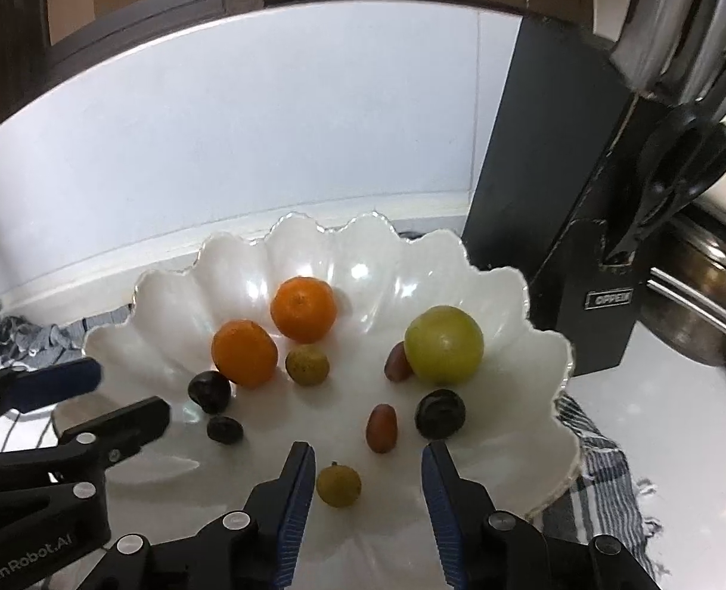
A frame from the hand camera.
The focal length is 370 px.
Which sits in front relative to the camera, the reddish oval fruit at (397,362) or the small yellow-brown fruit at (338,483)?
the small yellow-brown fruit

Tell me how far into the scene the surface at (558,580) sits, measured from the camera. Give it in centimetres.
5.1 cm

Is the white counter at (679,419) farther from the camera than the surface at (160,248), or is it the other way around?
the surface at (160,248)

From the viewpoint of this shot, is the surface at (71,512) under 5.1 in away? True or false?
true

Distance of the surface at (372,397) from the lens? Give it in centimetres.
22.0 cm

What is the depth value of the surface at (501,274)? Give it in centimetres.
21.9 cm

